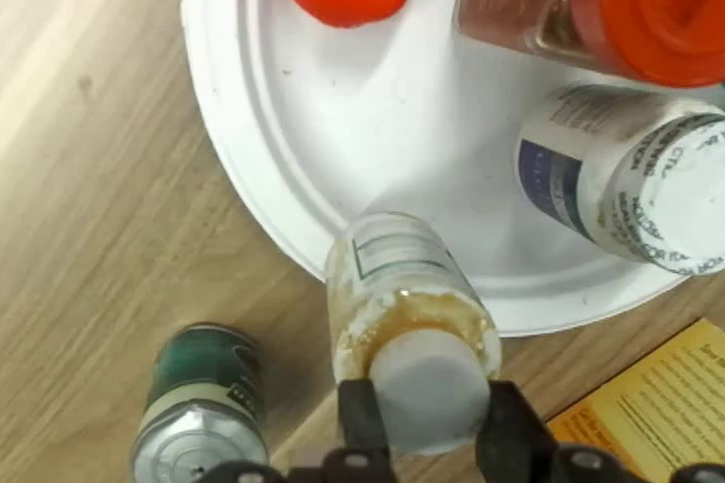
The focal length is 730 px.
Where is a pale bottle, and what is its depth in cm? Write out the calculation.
Pixel: (405, 256)
Edge pixels: (329, 339), (495, 326)
Apparent size = sqrt((495 - 329)^2 + (339 - 326)^2) = 167 px
True size ≈ 4.1 cm
Distance from the camera = focal length * true size / apparent size = 730 * 4.1 / 167 = 17.9 cm
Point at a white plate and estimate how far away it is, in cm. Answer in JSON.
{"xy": [376, 137], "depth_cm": 25.3}
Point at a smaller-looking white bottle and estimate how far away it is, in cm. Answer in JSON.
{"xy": [651, 176], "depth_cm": 17.9}
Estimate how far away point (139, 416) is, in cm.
29.9
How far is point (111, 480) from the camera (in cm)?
31.2
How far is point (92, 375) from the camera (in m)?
0.290
